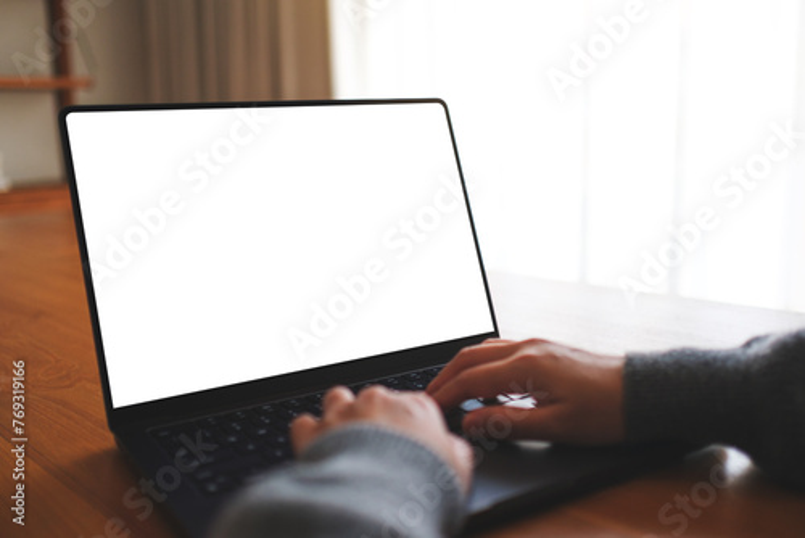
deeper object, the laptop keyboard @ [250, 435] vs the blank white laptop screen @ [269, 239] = The blank white laptop screen
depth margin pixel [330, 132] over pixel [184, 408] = 0.153 m
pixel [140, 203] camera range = 0.867 m
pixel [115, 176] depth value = 0.859 m
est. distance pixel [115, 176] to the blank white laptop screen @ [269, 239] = 0.130 m
